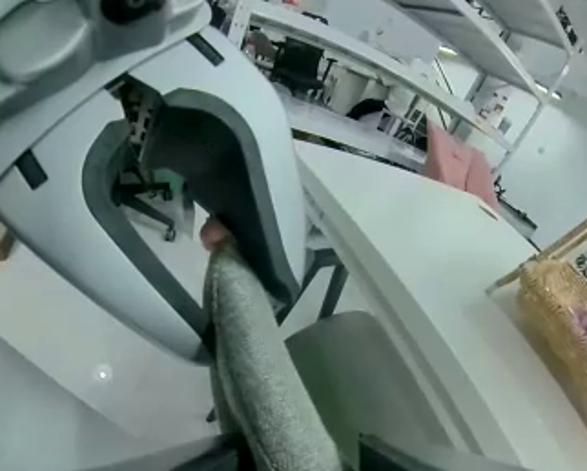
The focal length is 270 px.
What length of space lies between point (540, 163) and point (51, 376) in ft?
22.07

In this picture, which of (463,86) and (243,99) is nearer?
(243,99)

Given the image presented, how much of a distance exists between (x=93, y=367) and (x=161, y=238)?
71.0 cm

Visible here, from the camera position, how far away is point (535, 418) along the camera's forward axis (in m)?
0.13

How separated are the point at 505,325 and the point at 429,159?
1.17m

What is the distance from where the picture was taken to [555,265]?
0.802ft

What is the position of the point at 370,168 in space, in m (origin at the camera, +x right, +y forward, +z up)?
(0.125, 0.450, 0.112)

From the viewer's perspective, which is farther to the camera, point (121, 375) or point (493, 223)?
point (121, 375)

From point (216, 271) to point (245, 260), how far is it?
1.5 centimetres

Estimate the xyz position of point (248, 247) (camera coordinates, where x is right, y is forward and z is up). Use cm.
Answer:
(-1.9, 11.7, -0.5)

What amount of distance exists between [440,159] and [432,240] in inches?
41.57

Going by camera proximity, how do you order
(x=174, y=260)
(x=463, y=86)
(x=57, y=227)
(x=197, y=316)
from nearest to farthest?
1. (x=57, y=227)
2. (x=197, y=316)
3. (x=174, y=260)
4. (x=463, y=86)

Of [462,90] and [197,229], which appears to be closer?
[197,229]

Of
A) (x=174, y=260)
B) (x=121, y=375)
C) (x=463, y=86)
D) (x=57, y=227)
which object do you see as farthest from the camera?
(x=463, y=86)

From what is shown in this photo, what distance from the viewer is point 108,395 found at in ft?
2.14

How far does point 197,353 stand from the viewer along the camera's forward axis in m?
0.09

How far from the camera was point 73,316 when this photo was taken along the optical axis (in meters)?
0.82

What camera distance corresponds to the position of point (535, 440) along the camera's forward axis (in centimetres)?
11.4

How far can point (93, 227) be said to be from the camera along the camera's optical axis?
70mm

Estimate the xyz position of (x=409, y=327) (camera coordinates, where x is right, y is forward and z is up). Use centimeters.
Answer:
(9.1, 19.5, -6.9)

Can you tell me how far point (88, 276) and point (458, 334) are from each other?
0.737 feet

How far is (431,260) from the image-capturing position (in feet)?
0.85

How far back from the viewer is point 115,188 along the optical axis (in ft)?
4.05
